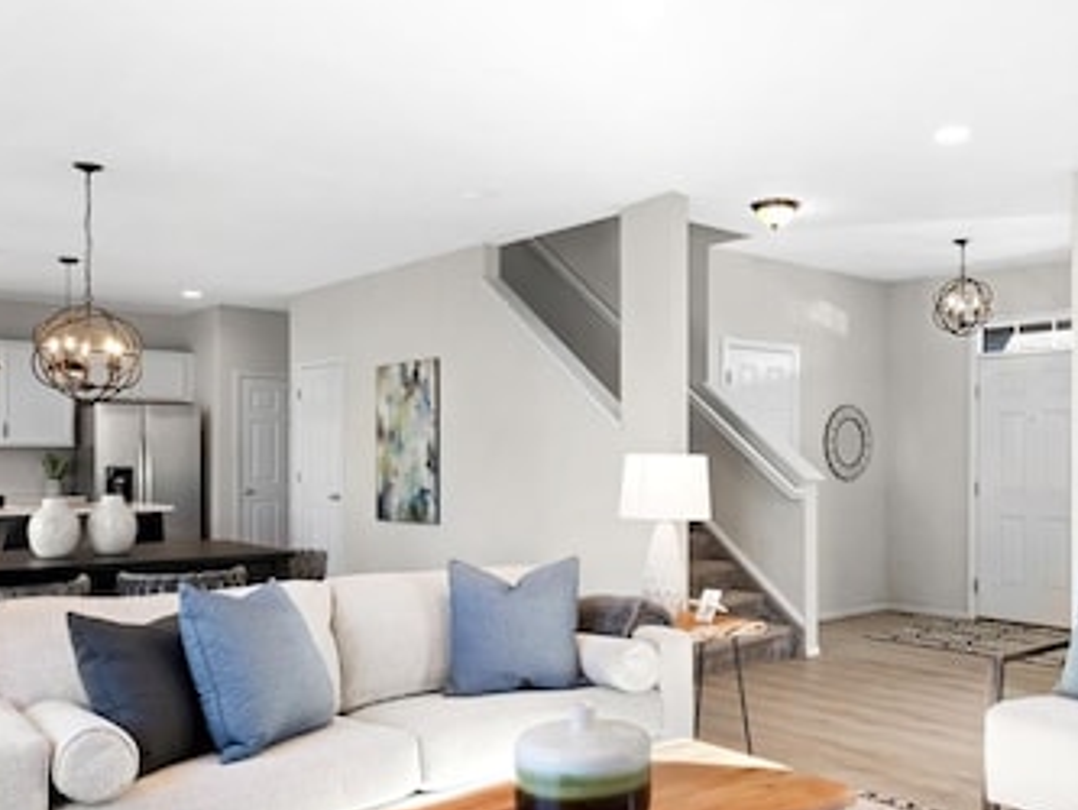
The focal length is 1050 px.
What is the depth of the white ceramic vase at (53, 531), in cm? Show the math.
Edge pixels: (53, 495), (53, 559)
Physical size ~ 32.1 cm
Size in the image = 559 - 495 = 64 px
Depth = focal length * physical size / size in the image = 1050 * 32.1 / 64 = 526.6 cm
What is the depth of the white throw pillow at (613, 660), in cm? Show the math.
Edge pixels: (579, 661), (660, 667)
Physical size ~ 28.1 cm
Size in the image = sqrt((660 - 579)**2 + (667 - 661)**2) = 81 px
Depth = focal length * physical size / size in the image = 1050 * 28.1 / 81 = 364.3 cm
